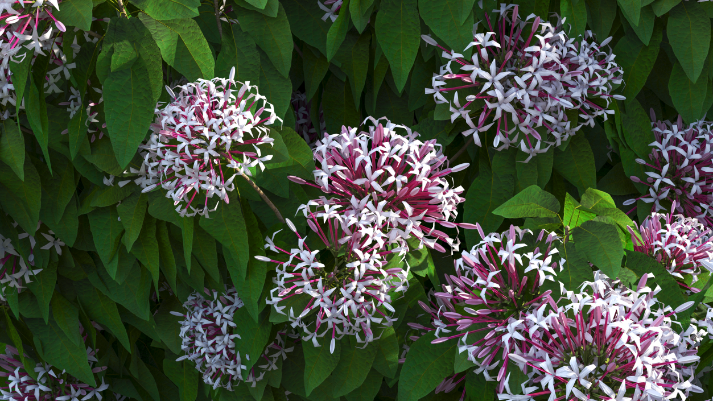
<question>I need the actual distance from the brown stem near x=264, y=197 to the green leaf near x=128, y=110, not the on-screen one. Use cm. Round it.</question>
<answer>Approx. 18 centimeters</answer>
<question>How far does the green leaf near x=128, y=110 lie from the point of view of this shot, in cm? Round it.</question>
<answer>Approx. 82 centimeters</answer>
